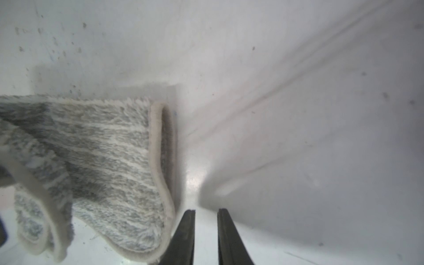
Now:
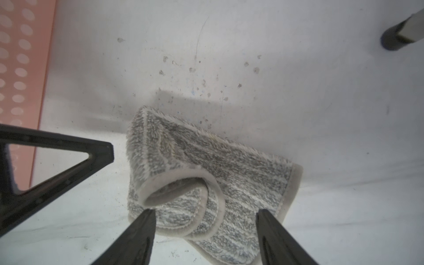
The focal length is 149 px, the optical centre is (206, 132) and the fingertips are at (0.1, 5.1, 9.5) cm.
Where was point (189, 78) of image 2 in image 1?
[42, 42]
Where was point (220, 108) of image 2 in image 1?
[79, 65]
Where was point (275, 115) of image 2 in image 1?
[130, 45]
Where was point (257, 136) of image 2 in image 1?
[124, 84]
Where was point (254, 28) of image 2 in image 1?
out of view
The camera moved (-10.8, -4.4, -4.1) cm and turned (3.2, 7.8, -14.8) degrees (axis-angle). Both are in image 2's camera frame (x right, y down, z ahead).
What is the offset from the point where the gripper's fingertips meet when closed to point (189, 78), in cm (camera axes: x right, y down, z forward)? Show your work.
Match in image 1: (42, 42)
Lens distortion: small
With the camera's turn undone = (42, 42) rotated by (-3.2, -7.8, 14.8) degrees = (32, -6)
Disparity in x = 32 − 189 = -157 px
Pixels from centre = 32 − 206 = -174 px
Depth = (focal length × move right − pixels from centre × move ahead) / disparity = (149 × (-10.8) − (-174) × (-4.1)) / (-157) = (-1609.2 − 713.4) / (-157) = -2322.6 / (-157) = 14.8 cm
Right of the camera ≈ -1.7 cm
Down from the camera ≈ -5.0 cm
From the fingertips = (right, down, depth) − fingertips = (-1.7, -5.0, 14.8) − (0.1, 5.1, 9.5) = (-1.8, -10.1, 5.3) cm
Would the fingertips close on that exact spot? no
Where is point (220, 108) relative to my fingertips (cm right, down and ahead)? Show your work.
Match in image 1: (79, 65)
Lens distortion: small
With the camera's turn undone = (79, 65) rotated by (-3.2, -7.8, 14.8) degrees = (68, 31)
Disparity in x = 68 − 220 = -152 px
Pixels from centre = 68 − 206 = -138 px
Depth = (focal length × move right − pixels from centre × move ahead) / disparity = (149 × (-10.8) − (-138) × (-4.1)) / (-152) = (-1609.2 − 565.8) / (-152) = -2175 / (-152) = 14.3 cm
Right of the camera ≈ 1.3 cm
Down from the camera ≈ -2.1 cm
From the fingertips = (right, down, depth) − fingertips = (1.3, -2.1, 14.3) − (0.1, 5.1, 9.5) = (1.2, -7.2, 4.8) cm
Would the fingertips close on that exact spot? no
